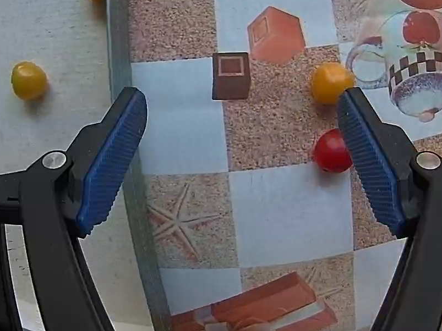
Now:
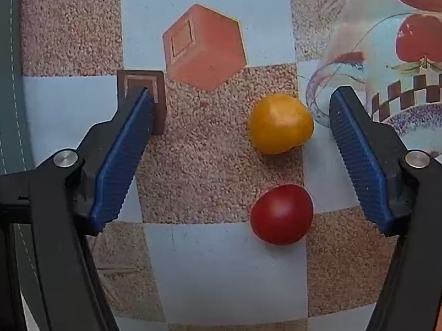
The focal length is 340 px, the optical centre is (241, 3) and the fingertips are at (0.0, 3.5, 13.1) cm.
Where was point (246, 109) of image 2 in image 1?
[306, 76]
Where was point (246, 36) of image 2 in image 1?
[304, 27]
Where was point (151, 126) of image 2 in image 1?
[238, 93]
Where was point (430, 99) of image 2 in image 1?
[429, 69]
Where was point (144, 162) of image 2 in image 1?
[232, 121]
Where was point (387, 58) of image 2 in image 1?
[397, 40]
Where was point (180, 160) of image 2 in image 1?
[260, 117]
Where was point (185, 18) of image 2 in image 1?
[262, 15]
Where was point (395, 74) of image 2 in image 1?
[403, 51]
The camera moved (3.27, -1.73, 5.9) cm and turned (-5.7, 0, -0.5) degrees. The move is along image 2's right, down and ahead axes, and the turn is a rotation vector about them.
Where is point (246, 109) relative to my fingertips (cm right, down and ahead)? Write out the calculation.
Same point in image 1: (306, 76)
Lens distortion: small
With the camera's turn undone = (306, 76) rotated by (5.7, 0, 0.5) degrees = (304, 42)
Disparity in y = 42 - 109 = -67 px
Pixels from centre = 42 - 3 = 39 px
Depth = (focal length * move down - pixels from centre * move ahead) / disparity = (340 * (-1.73) - 39 * 5.9) / (-67) = (-588.2 - 230.1) / (-67) = -818.3 / (-67) = 12.2 cm
Right of the camera = (x - centre x) * depth / focal length = (246 - 241) * 12.2 / 340 = 0.2 cm
Down from the camera = (y - centre y) * depth / focal length = (109 - 3) * 12.2 / 340 = 3.8 cm
Offset = (right, down, depth) - fingertips = (0.2, 3.8, 12.2) - (0.0, 3.5, 13.1) = (0.2, 0.3, -0.9) cm
Between the fingers? yes
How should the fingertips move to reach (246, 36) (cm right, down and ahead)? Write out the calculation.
Same point in image 1: (304, 27)
Lens distortion: small
With the camera's turn undone = (304, 27) rotated by (5.7, 0, 0.5) degrees = (304, -6)
Disparity in x = 304 - 246 = 58 px
Pixels from centre = 304 - 241 = 63 px
Depth = (focal length * move right - pixels from centre * move ahead) / disparity = (340 * 3.27 - 63 * 5.9) / 58 = (1111.8 - 371.7) / 58 = 740.1 / 58 = 12.8 cm
Right of the camera = (x - centre x) * depth / focal length = (246 - 241) * 12.8 / 340 = 0.2 cm
Down from the camera = (y - centre y) * depth / focal length = (36 - 3) * 12.8 / 340 = 1.2 cm
Offset = (right, down, depth) - fingertips = (0.2, 1.2, 12.8) - (0.0, 3.5, 13.1) = (0.2, -2.3, -0.3) cm
Between the fingers? no
